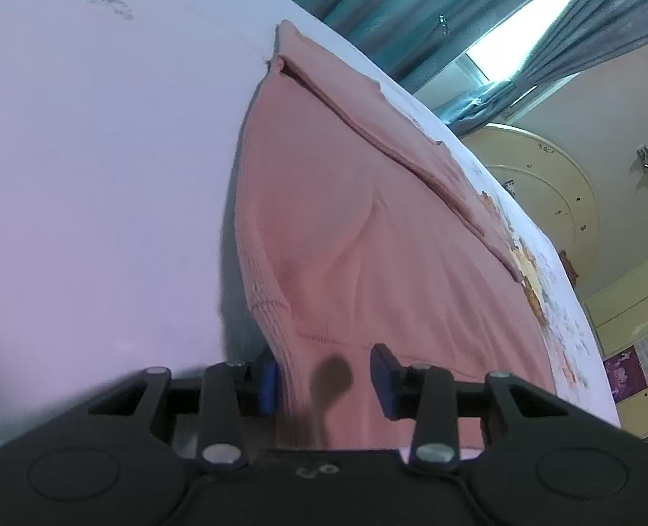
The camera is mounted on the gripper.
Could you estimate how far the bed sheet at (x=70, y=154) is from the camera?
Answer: 0.3 feet
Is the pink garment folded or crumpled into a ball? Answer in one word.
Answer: Folded
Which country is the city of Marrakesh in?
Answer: Marrakesh is in Morocco.
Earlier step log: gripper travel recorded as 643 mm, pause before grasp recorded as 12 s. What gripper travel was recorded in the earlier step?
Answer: The recorded gripper travel was 643 mm.
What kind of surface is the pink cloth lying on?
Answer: It is lying on a pale sheet with a printed pattern along one side, which looks like a bed.
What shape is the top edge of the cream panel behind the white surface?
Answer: Its top edge is curved, like an arch.
